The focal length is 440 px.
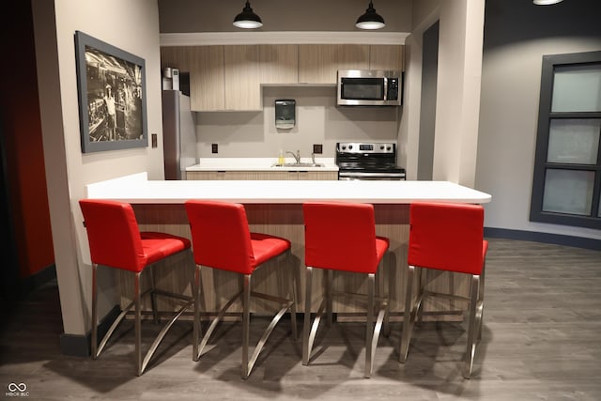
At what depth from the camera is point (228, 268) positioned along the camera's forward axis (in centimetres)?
232

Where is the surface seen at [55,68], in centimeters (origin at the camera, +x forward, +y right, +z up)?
(225, -125, 67)

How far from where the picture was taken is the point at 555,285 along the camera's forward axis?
12.0ft

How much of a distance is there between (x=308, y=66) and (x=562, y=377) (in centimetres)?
383

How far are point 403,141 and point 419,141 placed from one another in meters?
0.28

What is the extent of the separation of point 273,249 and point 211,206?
44 centimetres

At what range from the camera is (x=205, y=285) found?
287 centimetres

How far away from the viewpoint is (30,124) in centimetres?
359

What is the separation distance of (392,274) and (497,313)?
0.91 metres

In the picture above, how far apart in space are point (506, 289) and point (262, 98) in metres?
3.36

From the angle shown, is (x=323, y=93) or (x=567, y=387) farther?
(x=323, y=93)

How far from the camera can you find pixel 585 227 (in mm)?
4773

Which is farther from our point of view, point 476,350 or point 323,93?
point 323,93

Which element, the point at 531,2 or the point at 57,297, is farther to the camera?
the point at 531,2

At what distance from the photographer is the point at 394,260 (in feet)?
9.20

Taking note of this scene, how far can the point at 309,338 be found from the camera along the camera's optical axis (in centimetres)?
244

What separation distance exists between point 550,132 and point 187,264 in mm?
4257

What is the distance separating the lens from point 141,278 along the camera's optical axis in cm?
288

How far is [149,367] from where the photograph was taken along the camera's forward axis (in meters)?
2.41

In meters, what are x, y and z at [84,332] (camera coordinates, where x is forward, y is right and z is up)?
(2.54, -1.24, -0.76)

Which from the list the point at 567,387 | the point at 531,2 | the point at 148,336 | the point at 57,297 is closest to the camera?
the point at 567,387

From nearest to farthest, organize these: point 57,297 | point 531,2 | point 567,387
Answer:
point 567,387
point 57,297
point 531,2

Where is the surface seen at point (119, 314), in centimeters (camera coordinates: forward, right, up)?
(289, -118, -74)
